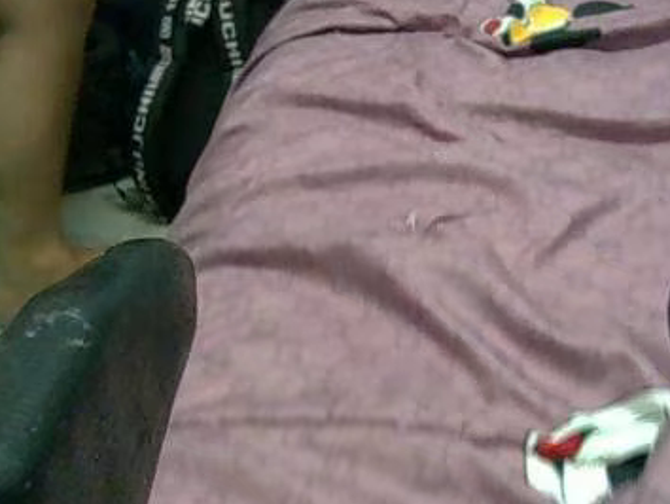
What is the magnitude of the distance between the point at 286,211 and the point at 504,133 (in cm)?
14.8

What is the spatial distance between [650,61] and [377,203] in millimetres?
263

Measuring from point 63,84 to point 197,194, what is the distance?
44.8 cm

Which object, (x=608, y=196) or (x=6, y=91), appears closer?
(x=608, y=196)

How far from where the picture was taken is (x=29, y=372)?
0.068 metres

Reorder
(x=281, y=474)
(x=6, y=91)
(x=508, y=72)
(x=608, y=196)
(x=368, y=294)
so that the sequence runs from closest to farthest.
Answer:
(x=281, y=474) < (x=368, y=294) < (x=608, y=196) < (x=508, y=72) < (x=6, y=91)

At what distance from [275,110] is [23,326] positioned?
0.466 m

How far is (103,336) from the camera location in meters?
0.075

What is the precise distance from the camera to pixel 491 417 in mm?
292

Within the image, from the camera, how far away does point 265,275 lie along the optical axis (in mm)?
381

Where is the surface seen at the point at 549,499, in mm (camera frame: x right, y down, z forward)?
(74, 85, 263)

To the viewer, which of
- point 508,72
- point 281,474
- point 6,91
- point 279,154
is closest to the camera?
point 281,474

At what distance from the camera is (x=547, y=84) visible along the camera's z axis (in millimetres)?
521

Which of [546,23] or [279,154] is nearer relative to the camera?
[279,154]

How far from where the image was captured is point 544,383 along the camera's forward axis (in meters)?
0.302

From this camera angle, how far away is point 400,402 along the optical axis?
0.302 metres

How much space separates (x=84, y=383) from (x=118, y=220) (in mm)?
1123

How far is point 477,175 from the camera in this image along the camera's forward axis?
42.2 centimetres

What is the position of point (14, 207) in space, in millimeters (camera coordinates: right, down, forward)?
(-355, -50, 886)

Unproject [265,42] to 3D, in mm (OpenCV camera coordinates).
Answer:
(-60, -184, 680)

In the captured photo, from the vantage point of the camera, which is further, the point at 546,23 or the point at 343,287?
the point at 546,23

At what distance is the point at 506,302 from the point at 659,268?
8.6 centimetres

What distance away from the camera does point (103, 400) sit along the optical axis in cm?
7.3
